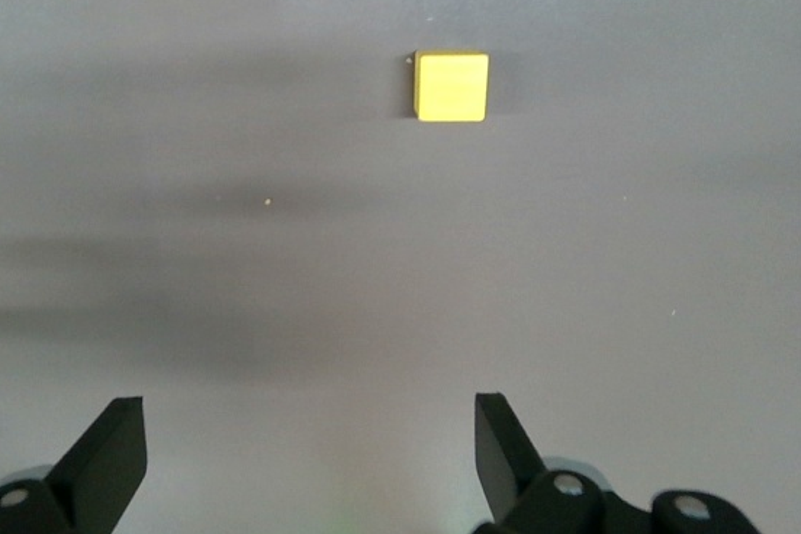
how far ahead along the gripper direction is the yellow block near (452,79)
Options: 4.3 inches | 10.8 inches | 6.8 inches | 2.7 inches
10.8 inches
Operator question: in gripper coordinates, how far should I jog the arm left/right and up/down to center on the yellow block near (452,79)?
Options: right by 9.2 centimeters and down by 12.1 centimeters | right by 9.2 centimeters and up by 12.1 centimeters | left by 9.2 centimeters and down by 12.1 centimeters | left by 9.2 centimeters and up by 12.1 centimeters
right by 9.2 centimeters and up by 12.1 centimeters
